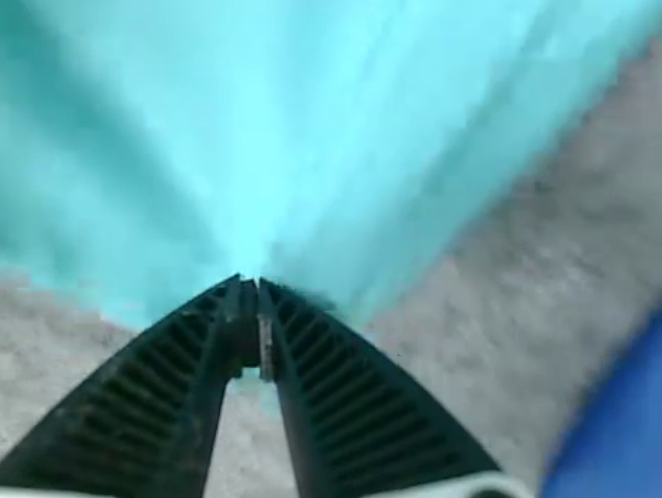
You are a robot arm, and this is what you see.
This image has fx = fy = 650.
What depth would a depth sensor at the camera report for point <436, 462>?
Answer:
About 3.5 inches.
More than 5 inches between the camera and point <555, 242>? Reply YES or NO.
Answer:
YES.
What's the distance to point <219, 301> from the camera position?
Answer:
About 4.9 inches.
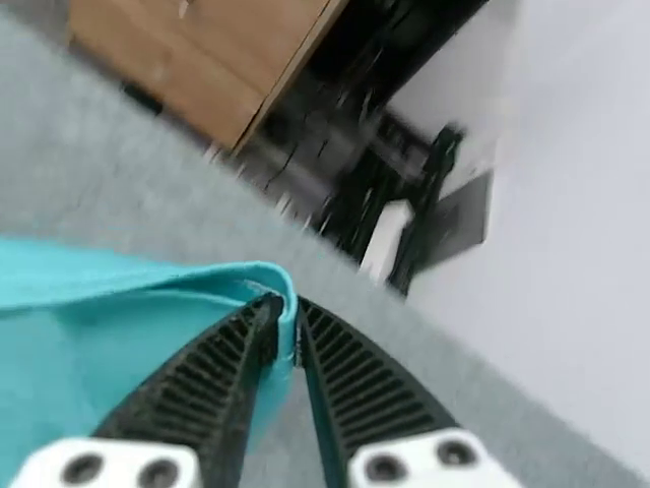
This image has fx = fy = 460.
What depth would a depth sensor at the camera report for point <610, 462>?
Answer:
About 17.4 inches.
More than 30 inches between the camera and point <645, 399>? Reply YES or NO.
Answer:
NO.
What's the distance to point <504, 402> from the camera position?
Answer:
About 16.0 inches.
